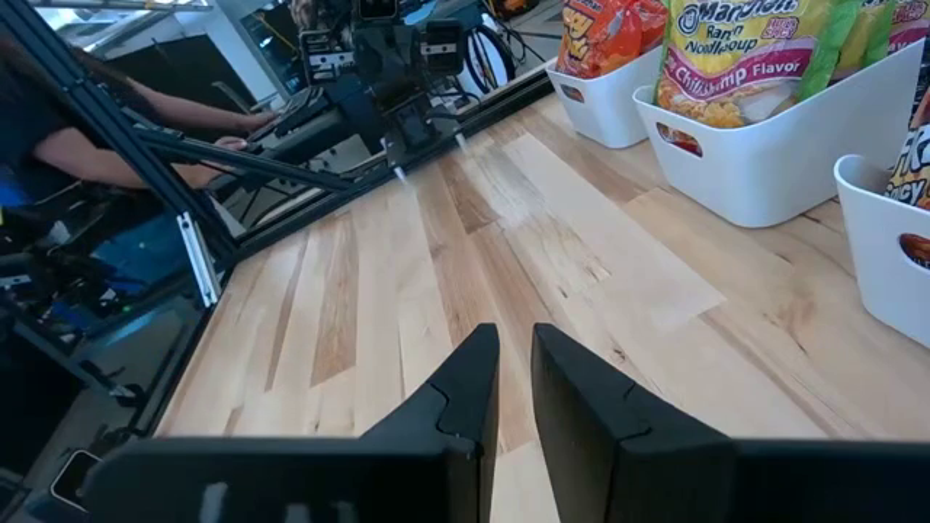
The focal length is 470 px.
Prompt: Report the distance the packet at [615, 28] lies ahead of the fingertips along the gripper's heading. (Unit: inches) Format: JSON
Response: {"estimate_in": 15.3}

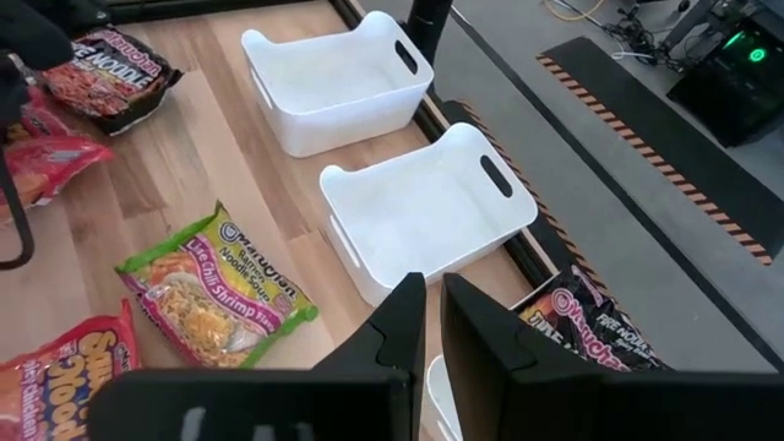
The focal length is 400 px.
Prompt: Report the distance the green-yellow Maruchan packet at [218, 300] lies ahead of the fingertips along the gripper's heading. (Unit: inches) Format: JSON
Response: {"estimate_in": 7.7}

